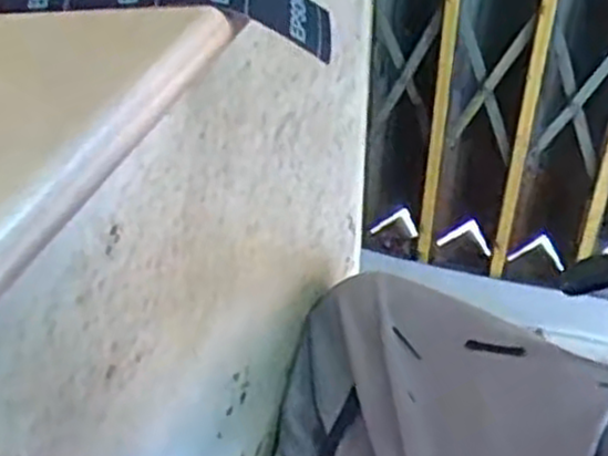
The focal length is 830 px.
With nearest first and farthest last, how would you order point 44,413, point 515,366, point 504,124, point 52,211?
point 52,211 < point 44,413 < point 515,366 < point 504,124

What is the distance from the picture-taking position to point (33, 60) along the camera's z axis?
338 millimetres

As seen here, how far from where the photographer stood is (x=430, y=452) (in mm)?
528

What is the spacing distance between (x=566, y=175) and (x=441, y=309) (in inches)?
34.13

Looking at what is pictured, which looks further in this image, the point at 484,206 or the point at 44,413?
the point at 484,206

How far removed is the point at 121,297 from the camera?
0.378 m

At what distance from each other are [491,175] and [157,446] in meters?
0.978

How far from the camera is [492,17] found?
1035 mm

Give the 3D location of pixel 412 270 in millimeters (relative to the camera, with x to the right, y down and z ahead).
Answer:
(164, 65, 1269)

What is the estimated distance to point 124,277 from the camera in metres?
0.375

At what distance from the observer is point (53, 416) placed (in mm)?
348

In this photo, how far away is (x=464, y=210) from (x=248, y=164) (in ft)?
3.066

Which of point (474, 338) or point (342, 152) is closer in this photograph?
point (474, 338)

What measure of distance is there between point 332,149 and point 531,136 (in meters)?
0.558

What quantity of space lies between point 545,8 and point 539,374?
23.78 inches

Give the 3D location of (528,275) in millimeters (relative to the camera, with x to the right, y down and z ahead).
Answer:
(357, 75, 1339)

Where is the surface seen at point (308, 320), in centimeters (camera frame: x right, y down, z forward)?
(0.4, 7.7, 69.0)

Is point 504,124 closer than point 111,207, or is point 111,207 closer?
point 111,207

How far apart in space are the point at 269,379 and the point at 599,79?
0.620m

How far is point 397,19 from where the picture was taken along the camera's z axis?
43.54 inches

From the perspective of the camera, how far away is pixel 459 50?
1065 millimetres

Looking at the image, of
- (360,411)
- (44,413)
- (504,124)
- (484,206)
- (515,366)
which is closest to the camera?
(44,413)

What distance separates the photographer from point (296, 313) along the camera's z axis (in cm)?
67.8
